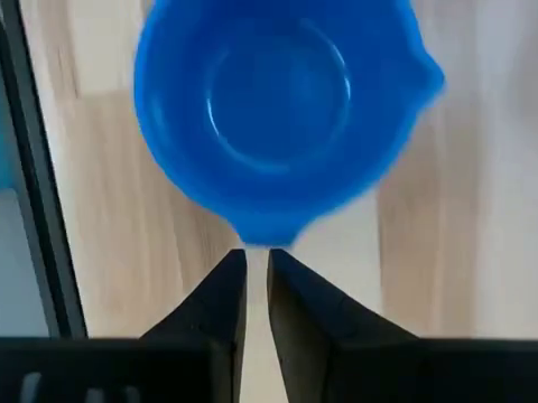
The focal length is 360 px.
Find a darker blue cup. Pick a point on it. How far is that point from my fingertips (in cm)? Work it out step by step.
Where the fingertips would meet: pixel (258, 263), depth ≈ 10.9 cm
Darker blue cup: pixel (287, 84), depth ≈ 13.8 cm
Forward = object depth − fingertip depth = 13.8 − 10.9 = 2.9 cm
Right of the fingertips ≈ 1.4 cm
Down from the fingertips ≈ -6.3 cm
Total distance = √(forward² + right² + down²) = √(2.9² + 1.4² + (-6.3)²) = 7.1 cm
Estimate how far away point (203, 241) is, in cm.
16.2
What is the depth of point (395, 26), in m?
0.101
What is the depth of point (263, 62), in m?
0.137
